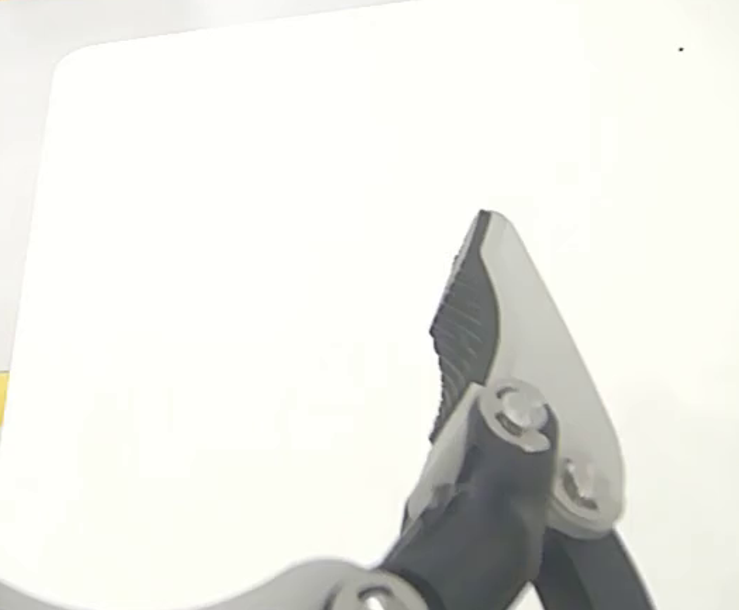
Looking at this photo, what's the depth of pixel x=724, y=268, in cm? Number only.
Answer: 37.9
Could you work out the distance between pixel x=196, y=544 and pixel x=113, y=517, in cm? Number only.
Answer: 3.6
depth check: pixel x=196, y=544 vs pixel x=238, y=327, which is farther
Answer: pixel x=238, y=327
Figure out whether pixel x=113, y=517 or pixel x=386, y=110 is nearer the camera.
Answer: pixel x=113, y=517
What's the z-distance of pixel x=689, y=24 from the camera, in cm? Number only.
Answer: 49.3
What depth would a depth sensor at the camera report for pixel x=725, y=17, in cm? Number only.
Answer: 49.9
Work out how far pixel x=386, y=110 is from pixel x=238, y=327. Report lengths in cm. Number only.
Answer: 17.9
